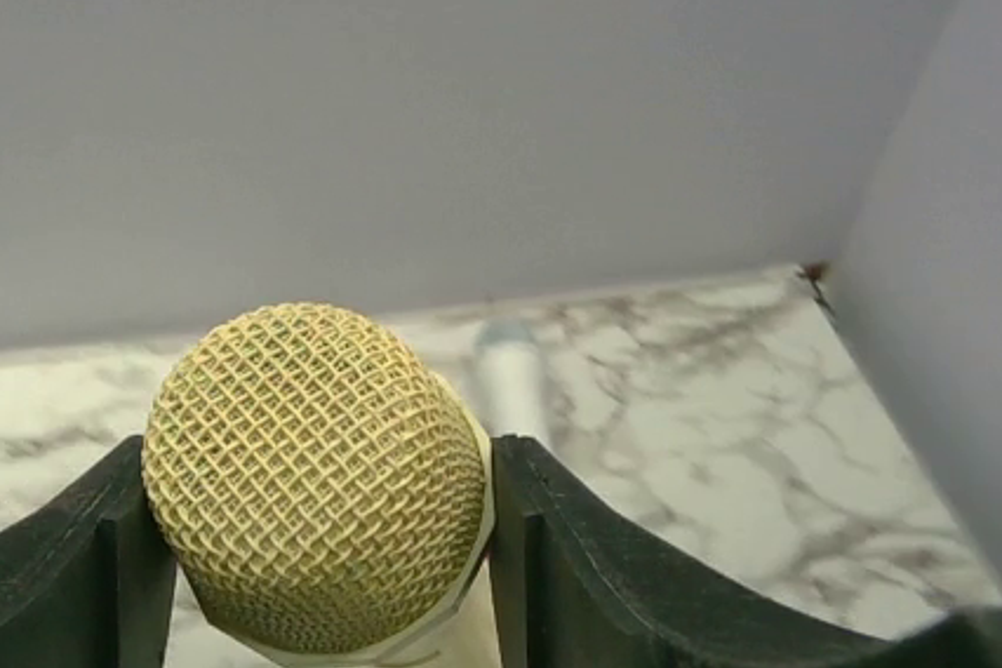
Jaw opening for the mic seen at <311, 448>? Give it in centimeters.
about 5 centimeters
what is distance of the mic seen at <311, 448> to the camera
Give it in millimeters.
about 118 millimeters
